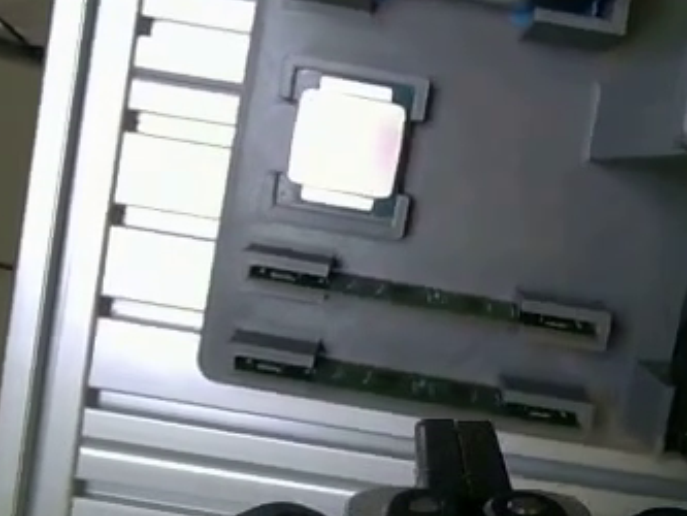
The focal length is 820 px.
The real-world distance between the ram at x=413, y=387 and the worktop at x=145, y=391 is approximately 11.4 centimeters.
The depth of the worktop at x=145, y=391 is 35.3 centimeters.
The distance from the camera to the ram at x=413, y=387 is 33.7 centimeters.
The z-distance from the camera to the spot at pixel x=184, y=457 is 35.7 centimeters.
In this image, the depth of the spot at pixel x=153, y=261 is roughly 34.8 centimeters.
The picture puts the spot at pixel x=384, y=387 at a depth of 33.7 centimeters.
